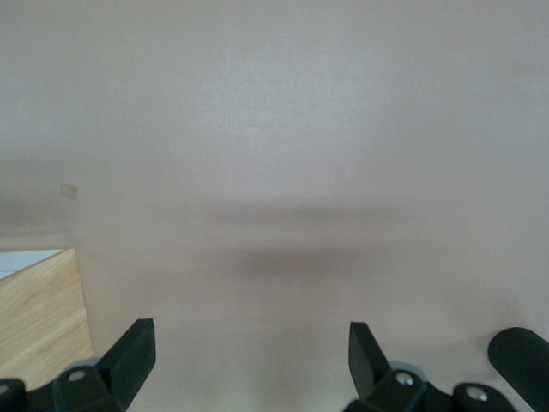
Input: What's the z-distance of pixel (271, 303) from the camera? Answer in inches. Reply in plain English.
Output: Pixel (271, 303) has a depth from the camera of 23 inches.
Input: Tell me how far into the scene pixel (111, 139) sits, measured from the camera. Answer in inches. Reply in plain English.
Output: The estimated depth of pixel (111, 139) from the camera is 22 inches.
Input: Depth to pixel (436, 277), please. Answer in inches. Reply in plain English.
Output: Measured from the camera, pixel (436, 277) is 23 inches away.
Input: From this vantage point, how far off is pixel (203, 240)? Answer in inches. Reply in plain English.
Output: From the look of it, pixel (203, 240) is 23 inches from the camera.
Input: How much distance lies between pixel (111, 139) and pixel (300, 299), point to point? Answer in inches. Reply in plain English.
Output: A straight line from pixel (111, 139) to pixel (300, 299) would be 17 inches long.
